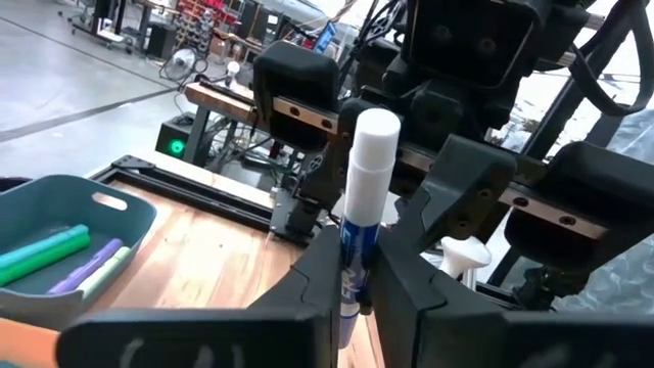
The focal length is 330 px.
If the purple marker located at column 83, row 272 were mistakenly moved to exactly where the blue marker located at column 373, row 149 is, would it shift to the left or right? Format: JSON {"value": "right"}
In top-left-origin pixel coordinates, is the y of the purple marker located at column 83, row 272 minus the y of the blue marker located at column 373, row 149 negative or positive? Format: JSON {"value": "positive"}
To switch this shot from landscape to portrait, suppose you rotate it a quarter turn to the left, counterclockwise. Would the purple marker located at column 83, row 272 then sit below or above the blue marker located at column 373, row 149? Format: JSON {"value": "below"}
